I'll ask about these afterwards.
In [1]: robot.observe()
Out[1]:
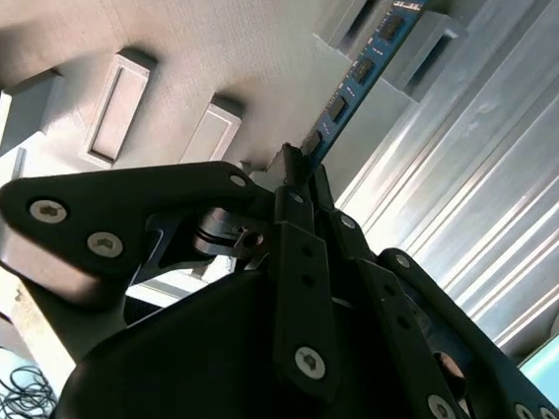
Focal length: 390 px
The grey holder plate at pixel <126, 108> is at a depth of 18.6cm.
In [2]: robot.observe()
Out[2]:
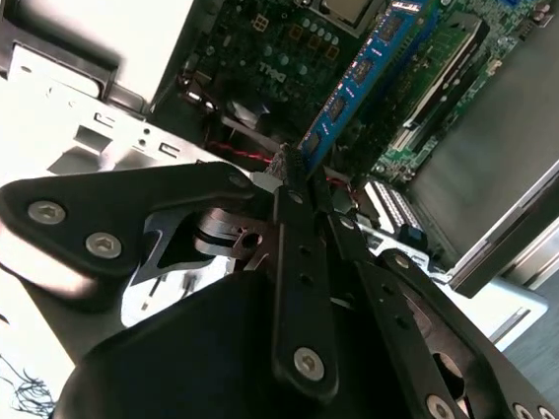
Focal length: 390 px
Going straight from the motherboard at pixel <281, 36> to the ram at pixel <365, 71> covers 20.9cm.
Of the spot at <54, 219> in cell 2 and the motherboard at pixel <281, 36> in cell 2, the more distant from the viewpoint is the motherboard at pixel <281, 36> in cell 2.
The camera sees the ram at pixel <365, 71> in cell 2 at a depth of 15.1cm.
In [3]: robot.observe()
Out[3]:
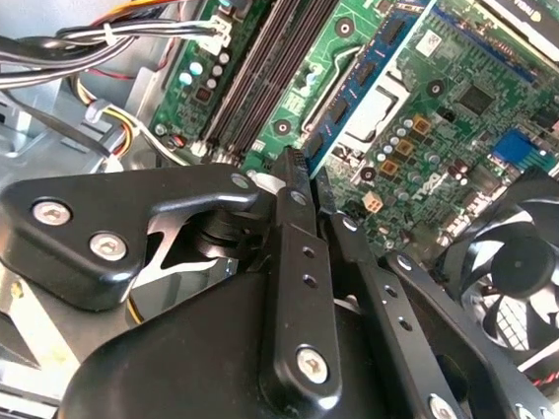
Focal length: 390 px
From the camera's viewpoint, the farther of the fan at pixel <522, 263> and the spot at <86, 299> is the fan at pixel <522, 263>.
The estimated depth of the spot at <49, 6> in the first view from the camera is 16.9cm.
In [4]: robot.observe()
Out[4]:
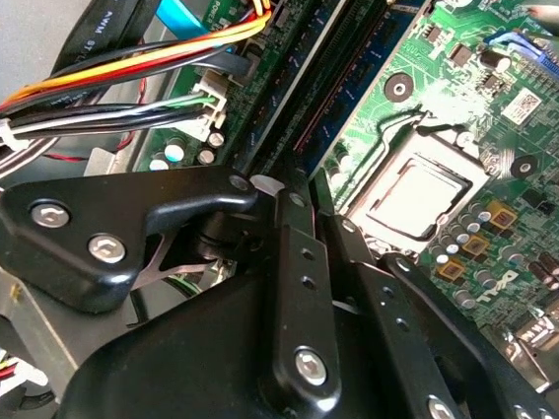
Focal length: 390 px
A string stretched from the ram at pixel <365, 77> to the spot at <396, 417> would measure 10.7cm.
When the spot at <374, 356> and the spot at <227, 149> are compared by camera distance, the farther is the spot at <227, 149>.
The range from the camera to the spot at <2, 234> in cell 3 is 6.9cm.
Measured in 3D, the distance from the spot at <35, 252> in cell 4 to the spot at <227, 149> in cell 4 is 10.2cm.
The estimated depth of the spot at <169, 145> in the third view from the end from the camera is 21.8cm.
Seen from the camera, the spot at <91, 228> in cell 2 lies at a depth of 7.6cm.
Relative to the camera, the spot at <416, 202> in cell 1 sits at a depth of 24.1cm.
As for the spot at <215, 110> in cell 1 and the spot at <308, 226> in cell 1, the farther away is the spot at <215, 110> in cell 1.
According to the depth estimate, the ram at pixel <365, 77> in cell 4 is 13.6cm from the camera.
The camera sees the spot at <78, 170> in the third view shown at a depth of 19.4cm.
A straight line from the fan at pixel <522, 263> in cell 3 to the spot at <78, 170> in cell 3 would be 24.2cm long.
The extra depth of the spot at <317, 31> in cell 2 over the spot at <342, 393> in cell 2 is 25.8cm.
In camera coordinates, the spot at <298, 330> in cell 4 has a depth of 7.2cm.
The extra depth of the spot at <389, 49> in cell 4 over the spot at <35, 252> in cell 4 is 6.3cm.
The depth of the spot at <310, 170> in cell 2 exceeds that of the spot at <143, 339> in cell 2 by 9.2cm.
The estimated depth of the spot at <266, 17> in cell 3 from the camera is 22.6cm.
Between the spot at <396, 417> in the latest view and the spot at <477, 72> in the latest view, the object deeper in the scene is the spot at <477, 72> in the latest view.
